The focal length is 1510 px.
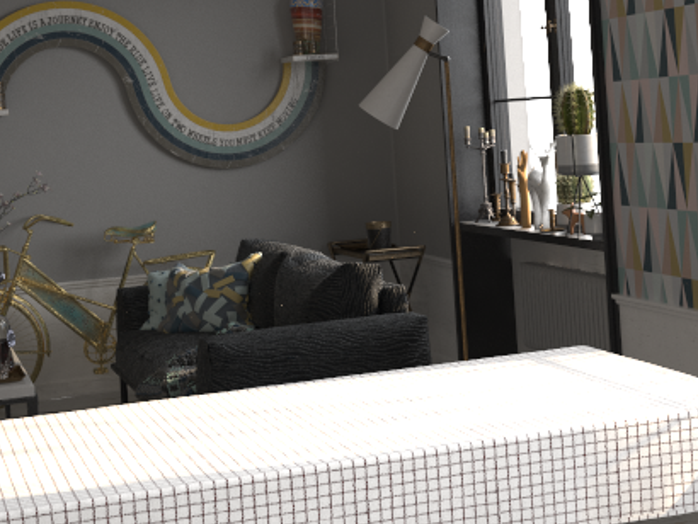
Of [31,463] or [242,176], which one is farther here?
[242,176]

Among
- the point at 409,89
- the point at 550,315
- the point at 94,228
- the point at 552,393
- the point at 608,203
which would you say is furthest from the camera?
the point at 94,228

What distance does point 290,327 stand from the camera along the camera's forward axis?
5.73 metres

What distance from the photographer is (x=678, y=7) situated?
5.25m

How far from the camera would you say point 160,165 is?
8.19 meters

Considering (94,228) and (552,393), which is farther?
(94,228)

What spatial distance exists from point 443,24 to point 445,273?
4.27 feet

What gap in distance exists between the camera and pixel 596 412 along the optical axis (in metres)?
2.81

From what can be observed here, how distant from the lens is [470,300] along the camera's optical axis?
7.70 metres

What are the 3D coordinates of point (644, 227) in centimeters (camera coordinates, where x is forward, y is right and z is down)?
(569, 112, -13)

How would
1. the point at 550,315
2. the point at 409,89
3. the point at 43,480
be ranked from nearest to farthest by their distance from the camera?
the point at 43,480 < the point at 409,89 < the point at 550,315

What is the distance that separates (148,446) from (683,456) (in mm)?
974

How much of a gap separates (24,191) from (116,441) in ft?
17.4

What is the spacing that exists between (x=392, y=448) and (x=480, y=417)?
262 mm

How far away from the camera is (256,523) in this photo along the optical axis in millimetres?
2539

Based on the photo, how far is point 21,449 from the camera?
2900mm

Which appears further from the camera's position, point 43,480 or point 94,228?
point 94,228

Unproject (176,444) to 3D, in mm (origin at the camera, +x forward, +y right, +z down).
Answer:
(2833, -311, 329)

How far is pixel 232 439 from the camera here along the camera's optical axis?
284 cm

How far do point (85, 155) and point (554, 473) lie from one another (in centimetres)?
574

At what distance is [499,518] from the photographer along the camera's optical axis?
2.66 metres

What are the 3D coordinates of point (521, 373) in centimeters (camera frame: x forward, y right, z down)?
(328, 37, 24)

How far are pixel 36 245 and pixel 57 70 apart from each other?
0.92 metres
